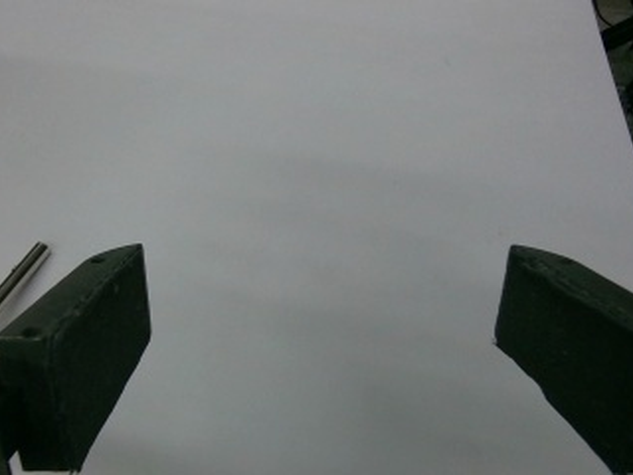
(1) Camera-to-point at (22, 58) range? Use cm. Digits only.
Solution: 21.6
(2) nearer the camera? the point at (198, 163) or the point at (212, 331)
Solution: point at (212, 331)
(3) Give me the direct distance from the point at (198, 163) to the point at (22, 58). Use cm. Digits only.
Solution: 12.7
(4) I want to know how far the point at (301, 236) is from the camera. Use cm. Digits only.
Solution: 16.7
(5) What's the depth of the point at (188, 105) in this frame? Use cm. Digits only.
Solution: 20.3
(6) camera to the point at (436, 129) distance pls
Use cm. Digits only.
Solution: 20.4
(7) What's the z-distance of the point at (600, 137) from the camera? Use cm. Digits only.
Solution: 20.8
